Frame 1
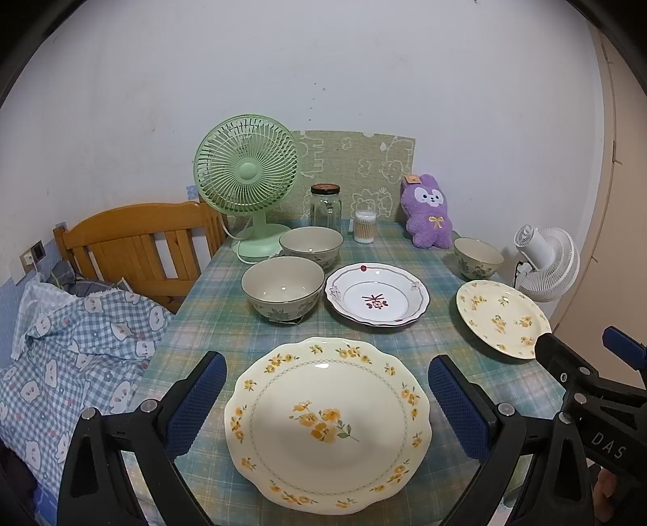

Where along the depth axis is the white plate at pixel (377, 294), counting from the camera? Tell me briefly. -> Estimated at 43.7 cm.
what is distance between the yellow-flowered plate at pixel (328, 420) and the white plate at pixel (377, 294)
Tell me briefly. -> 24.9 cm
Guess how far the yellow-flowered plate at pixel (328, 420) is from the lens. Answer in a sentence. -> That's 24.4 cm.
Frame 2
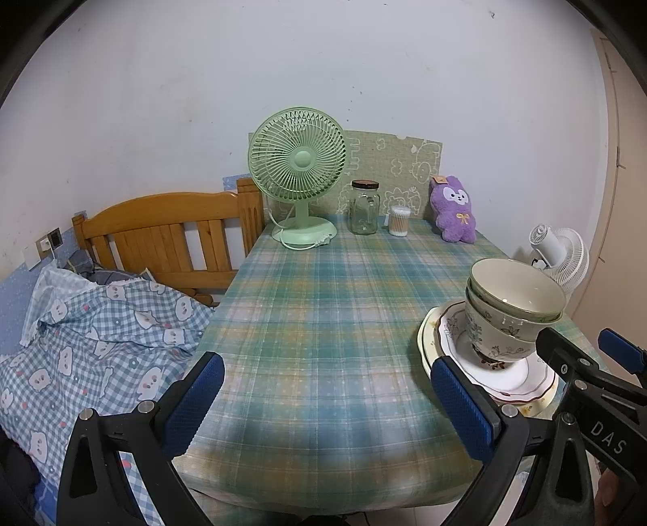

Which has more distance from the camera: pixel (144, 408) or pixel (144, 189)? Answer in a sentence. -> Pixel (144, 189) is further.
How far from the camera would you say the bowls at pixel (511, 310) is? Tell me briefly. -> Roughly 17.8 cm.
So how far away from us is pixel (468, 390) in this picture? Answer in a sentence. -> Its depth is about 7.5 cm.
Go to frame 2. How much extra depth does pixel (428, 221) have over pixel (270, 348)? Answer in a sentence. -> Pixel (428, 221) is 42.2 cm farther back.
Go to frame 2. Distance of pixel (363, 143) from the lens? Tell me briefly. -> Somewhere near 63.8 cm.
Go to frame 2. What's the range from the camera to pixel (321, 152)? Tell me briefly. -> 45.2 cm or so.
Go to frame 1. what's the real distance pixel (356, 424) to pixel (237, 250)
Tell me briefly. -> About 46.4 cm, straight-line.
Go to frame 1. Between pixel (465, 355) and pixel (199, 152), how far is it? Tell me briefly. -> Approximately 56.9 cm.
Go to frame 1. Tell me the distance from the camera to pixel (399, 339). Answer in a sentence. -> Pixel (399, 339) sits about 35.3 cm away.
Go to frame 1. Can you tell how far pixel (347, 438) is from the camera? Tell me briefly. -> Roughly 22.4 cm from the viewpoint.
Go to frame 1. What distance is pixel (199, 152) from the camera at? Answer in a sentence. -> It's roughly 37.6 cm from the lens.
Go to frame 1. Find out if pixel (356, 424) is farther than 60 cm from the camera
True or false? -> false
